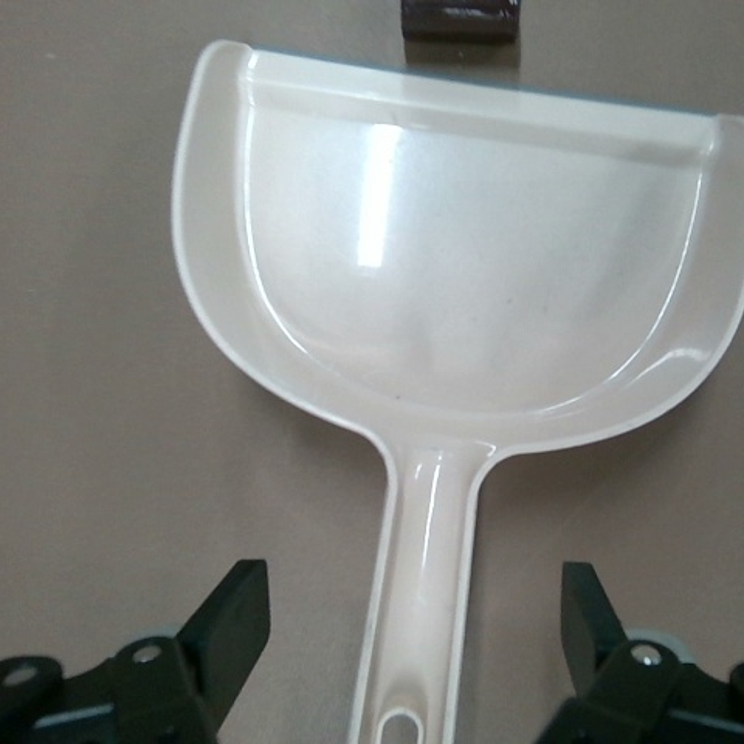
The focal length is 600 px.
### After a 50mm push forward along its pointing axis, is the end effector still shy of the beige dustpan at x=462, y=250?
Yes.

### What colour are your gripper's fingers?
My gripper's fingers are black.

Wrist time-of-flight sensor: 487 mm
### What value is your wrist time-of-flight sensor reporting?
487 mm

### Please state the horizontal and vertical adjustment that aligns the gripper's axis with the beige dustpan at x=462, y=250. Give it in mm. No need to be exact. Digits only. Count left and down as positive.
[-15, -110]

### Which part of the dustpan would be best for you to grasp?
Its narrow handle

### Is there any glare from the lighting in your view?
Yes, a bright streak of reflection

